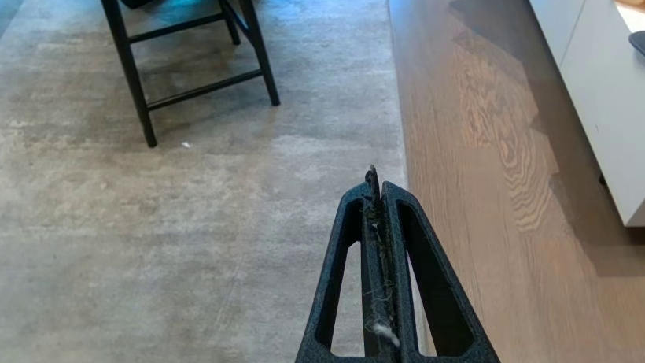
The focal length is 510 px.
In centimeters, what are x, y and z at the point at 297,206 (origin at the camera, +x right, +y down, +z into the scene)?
(-6.7, 7.3, 138.6)

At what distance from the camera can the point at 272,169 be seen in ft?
4.866

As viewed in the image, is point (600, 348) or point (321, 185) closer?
point (600, 348)

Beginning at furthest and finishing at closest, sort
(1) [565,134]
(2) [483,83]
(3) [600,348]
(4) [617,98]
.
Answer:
(2) [483,83] > (1) [565,134] > (4) [617,98] > (3) [600,348]

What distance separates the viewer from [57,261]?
1312 millimetres

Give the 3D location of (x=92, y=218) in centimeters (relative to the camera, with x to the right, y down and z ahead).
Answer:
(-63.1, 10.5, 140.1)

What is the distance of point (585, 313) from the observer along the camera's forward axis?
113.1 centimetres

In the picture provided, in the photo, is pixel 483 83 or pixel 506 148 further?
pixel 483 83

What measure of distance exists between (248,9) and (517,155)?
866mm

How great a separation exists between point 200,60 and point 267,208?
727 millimetres

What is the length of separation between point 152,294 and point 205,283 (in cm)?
13.0

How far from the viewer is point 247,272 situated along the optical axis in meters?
1.259

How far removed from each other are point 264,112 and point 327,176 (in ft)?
1.120

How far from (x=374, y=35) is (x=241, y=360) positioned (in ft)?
4.167

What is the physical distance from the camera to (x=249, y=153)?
1.531 meters

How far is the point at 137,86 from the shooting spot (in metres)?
1.435

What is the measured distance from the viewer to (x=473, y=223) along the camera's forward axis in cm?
131.8

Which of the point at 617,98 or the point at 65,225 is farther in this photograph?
the point at 65,225

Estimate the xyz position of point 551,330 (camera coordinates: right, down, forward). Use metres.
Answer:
(0.521, 0.338, 1.110)

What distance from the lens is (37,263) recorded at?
1.312 meters

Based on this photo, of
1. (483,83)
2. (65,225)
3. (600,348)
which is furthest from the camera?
(483,83)

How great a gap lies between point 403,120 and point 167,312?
0.887 metres

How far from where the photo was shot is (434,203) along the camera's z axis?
1.336 meters
